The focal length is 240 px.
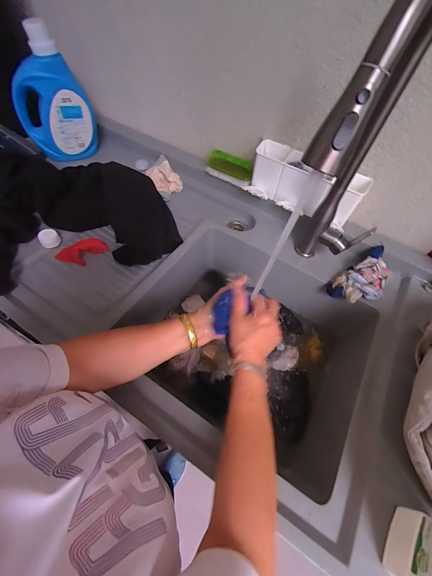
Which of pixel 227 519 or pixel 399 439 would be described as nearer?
pixel 227 519

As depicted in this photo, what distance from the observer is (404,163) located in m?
0.49

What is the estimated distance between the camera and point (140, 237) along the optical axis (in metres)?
0.60

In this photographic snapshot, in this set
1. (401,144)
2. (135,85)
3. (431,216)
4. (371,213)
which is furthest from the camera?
(135,85)

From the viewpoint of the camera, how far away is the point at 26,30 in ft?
1.78

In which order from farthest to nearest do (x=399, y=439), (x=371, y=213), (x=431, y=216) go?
(x=371, y=213)
(x=431, y=216)
(x=399, y=439)

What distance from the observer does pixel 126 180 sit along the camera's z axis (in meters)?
0.66

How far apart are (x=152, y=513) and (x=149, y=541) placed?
25 millimetres

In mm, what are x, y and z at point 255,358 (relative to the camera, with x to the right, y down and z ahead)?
(61, 107, 372)

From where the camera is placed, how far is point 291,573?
0.97m

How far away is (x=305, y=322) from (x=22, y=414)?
1.941ft

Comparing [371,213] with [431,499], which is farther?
[371,213]

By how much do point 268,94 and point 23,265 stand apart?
0.67 metres

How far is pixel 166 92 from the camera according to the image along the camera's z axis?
2.968ft

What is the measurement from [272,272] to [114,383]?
1.525 feet

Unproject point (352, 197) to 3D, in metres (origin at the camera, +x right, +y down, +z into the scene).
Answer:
(0.289, -0.192, 0.515)

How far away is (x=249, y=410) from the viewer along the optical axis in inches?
12.68

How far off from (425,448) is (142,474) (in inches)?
14.93

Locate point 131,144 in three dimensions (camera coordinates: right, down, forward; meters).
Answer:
(-0.276, -0.468, 0.798)

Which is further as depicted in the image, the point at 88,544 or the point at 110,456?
the point at 110,456

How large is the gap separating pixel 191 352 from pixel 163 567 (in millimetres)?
382

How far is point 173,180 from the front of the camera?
71.8 centimetres

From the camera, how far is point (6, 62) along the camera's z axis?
55.5 cm
